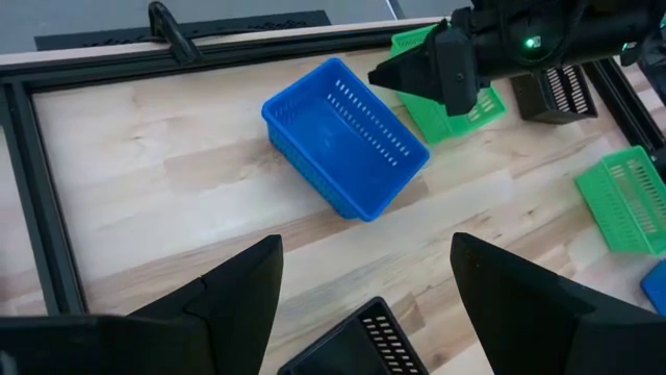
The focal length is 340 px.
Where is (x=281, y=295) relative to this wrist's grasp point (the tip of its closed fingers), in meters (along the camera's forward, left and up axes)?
(0.226, 0.065, -0.085)

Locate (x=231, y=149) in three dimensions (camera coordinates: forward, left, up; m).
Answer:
(0.368, 0.114, 0.045)

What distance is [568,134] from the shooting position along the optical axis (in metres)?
0.58

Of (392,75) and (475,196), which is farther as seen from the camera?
(475,196)

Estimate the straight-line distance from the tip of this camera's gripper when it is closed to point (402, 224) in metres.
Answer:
0.31

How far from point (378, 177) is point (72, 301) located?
319 mm

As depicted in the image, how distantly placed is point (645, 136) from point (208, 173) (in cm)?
78.0

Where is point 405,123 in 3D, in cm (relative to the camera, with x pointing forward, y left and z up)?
(46.4, -9.5, 9.3)

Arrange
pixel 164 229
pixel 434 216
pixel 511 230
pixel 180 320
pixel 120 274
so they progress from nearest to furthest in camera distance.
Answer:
pixel 180 320, pixel 120 274, pixel 164 229, pixel 434 216, pixel 511 230

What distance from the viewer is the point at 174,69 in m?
0.37

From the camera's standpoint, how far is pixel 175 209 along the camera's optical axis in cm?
32.9

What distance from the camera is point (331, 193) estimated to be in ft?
1.14

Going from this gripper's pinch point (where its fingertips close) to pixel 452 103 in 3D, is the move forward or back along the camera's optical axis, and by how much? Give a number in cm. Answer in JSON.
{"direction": "forward", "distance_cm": 13.7}

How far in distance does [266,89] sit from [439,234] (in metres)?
0.28

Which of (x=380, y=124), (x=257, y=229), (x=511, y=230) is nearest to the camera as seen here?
(x=257, y=229)

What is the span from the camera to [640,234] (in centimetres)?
47.9

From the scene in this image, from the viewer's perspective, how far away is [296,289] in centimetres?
34.3

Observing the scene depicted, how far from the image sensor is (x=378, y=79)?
321mm

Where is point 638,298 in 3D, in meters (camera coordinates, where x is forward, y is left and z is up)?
(0.510, -0.462, -0.164)

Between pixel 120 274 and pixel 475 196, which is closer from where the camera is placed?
pixel 120 274

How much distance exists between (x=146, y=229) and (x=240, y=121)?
15.1 cm

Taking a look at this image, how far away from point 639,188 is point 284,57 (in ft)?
1.99

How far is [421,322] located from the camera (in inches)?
14.88

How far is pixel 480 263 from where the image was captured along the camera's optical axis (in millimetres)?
87

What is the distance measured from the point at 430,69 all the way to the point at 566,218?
1.255ft

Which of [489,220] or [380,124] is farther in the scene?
[489,220]

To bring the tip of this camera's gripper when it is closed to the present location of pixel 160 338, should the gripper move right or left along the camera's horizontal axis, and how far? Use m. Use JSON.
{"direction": "left", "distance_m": 0.034}
